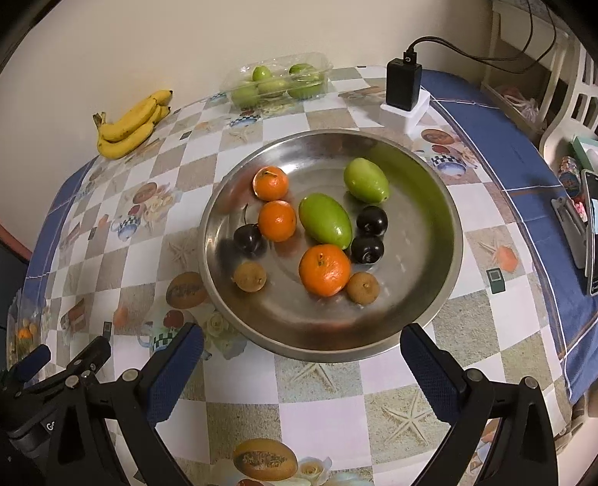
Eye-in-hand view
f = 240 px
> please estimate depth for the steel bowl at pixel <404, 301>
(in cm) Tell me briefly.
17.6 centimetres.
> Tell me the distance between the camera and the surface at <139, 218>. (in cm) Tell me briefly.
Close to 28.4 centimetres.
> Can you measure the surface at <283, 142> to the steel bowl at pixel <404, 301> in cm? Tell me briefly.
20.7 centimetres or so.
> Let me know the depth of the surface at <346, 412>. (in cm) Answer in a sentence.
The depth is 14.3 centimetres.
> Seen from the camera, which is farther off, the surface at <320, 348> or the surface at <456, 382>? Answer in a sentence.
The surface at <320, 348> sits farther back.
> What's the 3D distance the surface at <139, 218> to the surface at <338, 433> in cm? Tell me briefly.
approx 35.1 centimetres
